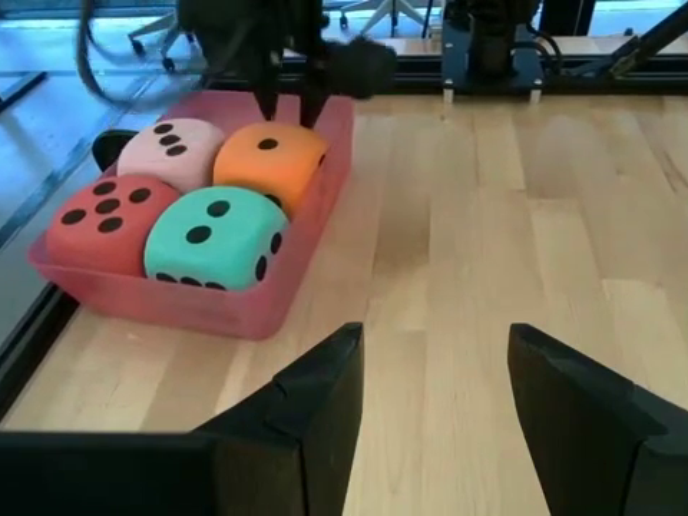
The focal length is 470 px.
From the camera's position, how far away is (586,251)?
37.6 cm

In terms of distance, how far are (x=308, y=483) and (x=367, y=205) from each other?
0.393 m

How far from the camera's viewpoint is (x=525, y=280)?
36.4 centimetres

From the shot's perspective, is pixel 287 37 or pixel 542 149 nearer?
pixel 287 37

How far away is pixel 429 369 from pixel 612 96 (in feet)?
1.382

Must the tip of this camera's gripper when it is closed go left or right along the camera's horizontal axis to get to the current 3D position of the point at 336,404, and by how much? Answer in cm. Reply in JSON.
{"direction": "left", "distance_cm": 2.2}

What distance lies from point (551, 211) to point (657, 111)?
0.731ft

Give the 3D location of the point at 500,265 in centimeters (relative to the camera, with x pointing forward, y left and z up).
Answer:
(37.7, -13.2, -0.7)

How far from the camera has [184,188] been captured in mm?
365

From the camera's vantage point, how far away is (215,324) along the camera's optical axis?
340mm

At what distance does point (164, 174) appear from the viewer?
0.363 m

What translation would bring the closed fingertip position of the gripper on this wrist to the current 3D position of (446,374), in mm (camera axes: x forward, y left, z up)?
(214, -52, -63)

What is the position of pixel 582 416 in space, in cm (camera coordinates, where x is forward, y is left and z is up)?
(6.9, -3.7, -2.5)

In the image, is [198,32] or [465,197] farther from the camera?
[465,197]

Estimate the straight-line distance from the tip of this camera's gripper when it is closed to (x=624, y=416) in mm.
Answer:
51

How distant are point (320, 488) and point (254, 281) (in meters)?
0.246

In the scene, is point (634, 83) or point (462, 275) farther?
point (634, 83)

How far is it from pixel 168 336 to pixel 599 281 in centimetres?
34.2

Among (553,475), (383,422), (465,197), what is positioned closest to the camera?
(553,475)

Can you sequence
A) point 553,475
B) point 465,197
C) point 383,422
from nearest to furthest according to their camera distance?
1. point 553,475
2. point 383,422
3. point 465,197

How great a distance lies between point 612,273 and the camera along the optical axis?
1.176 ft

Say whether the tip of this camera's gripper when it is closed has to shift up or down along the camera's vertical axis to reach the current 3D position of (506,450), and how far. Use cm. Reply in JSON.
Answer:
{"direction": "down", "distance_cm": 10.1}

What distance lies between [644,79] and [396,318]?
1.402 feet

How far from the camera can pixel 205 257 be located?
11.67 inches

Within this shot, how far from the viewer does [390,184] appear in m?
0.463

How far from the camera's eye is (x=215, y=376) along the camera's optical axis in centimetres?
34.3

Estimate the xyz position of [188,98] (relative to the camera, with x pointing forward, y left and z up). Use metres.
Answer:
(0.464, 0.148, 0.154)
